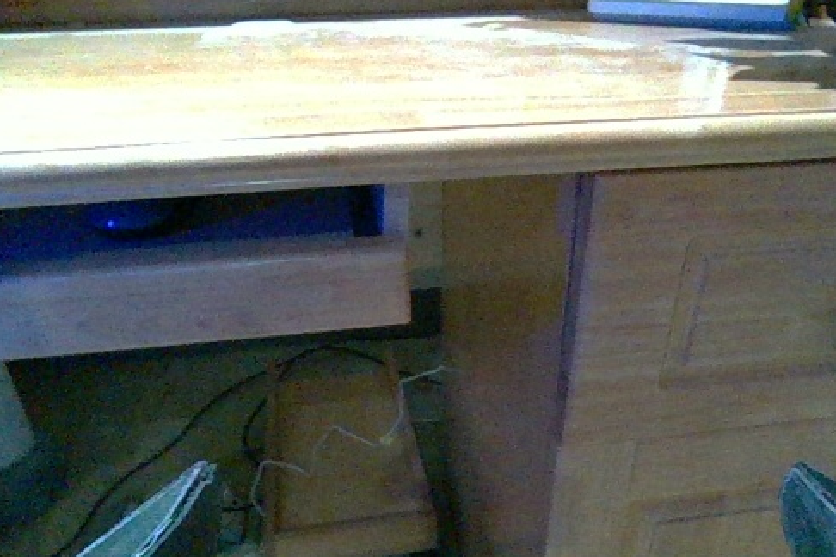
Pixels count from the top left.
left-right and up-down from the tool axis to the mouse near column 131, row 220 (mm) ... left: 164, down: 52
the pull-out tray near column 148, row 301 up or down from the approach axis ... down
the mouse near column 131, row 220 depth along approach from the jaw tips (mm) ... 250
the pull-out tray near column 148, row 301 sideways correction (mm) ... left: 154
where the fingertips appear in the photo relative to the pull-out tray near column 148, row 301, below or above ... below
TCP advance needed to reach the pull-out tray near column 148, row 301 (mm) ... 228
